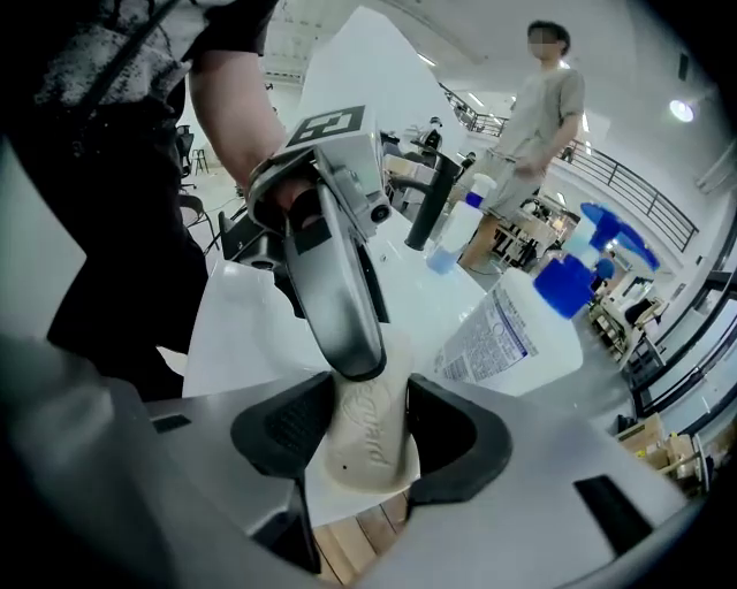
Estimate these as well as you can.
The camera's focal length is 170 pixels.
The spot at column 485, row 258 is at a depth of 187.6 centimetres.
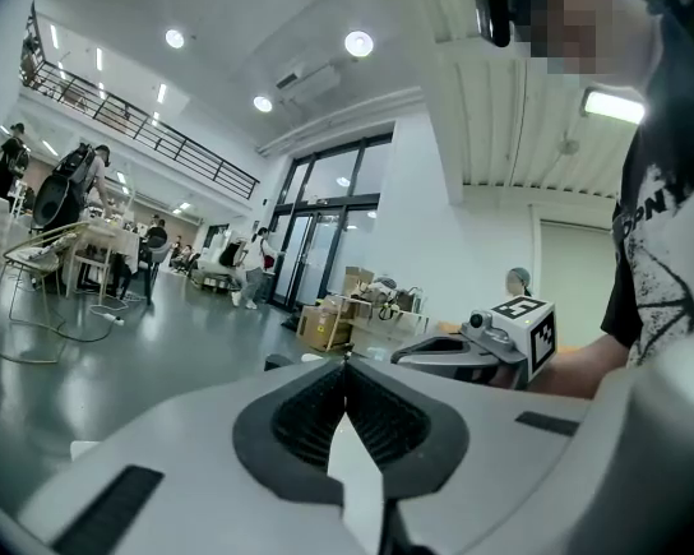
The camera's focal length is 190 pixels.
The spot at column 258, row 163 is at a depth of 552.6 centimetres.
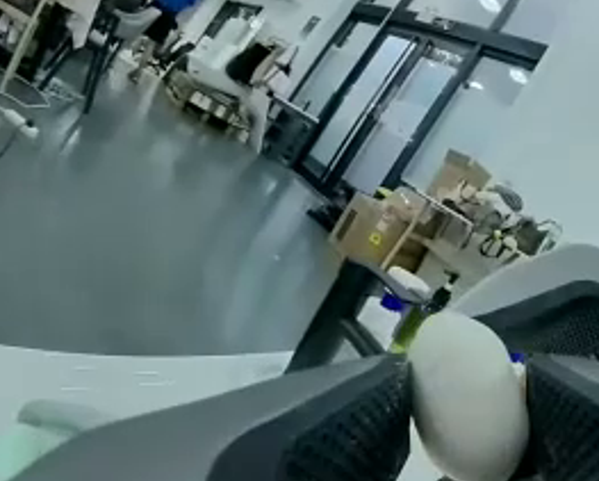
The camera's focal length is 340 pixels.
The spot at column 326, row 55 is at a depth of 493.2 centimetres.
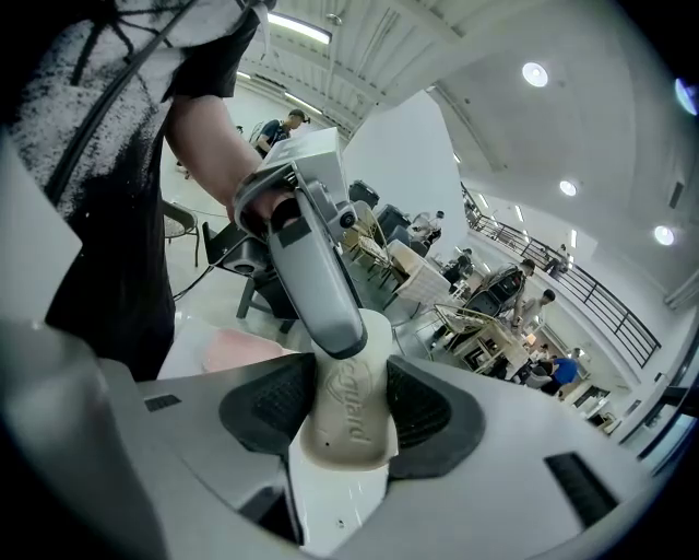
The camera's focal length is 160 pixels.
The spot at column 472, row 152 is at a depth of 500.8 centimetres.
